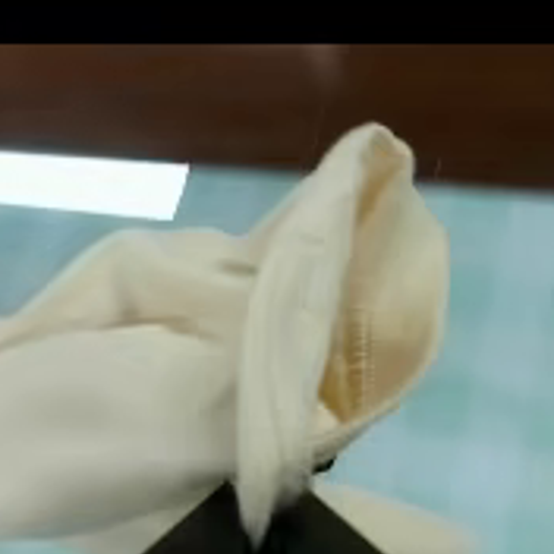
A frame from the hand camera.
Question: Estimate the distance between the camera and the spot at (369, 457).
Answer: It's about 0.483 m away.

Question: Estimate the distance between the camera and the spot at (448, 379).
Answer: It's about 0.495 m away.

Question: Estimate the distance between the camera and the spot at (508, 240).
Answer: It's about 0.529 m away.

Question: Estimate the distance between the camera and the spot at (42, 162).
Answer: It's about 0.634 m away.

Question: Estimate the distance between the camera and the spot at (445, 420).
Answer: It's about 0.484 m away.

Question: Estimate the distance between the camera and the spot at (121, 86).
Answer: It's about 0.659 m away.

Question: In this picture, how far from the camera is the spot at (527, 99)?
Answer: Roughly 0.606 m.

